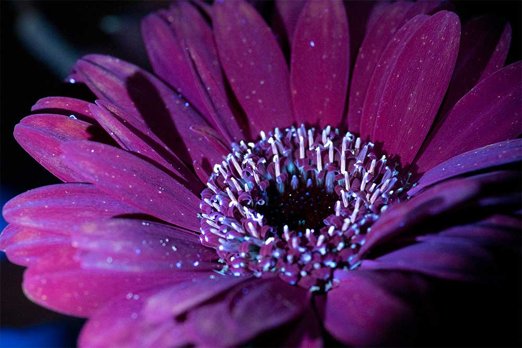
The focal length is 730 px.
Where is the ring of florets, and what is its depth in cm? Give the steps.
Position in the image: (295, 204)
Edges: (200, 236), (397, 173)
Size in pixels = √((397 − 200)² + (236 − 173)²) = 207 px
Real size ≈ 3.3 cm
Distance from the camera = focal length × real size / size in pixels = 730 × 3.3 / 207 = 11.6 cm
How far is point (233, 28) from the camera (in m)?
0.124
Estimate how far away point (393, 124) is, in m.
0.114
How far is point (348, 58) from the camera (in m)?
0.121
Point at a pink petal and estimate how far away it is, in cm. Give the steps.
Position in the image: (84, 284)
Edges: (23, 284), (192, 276)
Size in pixels = √((192 − 23)² + (284 − 276)²) = 169 px
Real size ≈ 2.1 cm
Distance from the camera = focal length × real size / size in pixels = 730 × 2.1 / 169 = 9.1 cm
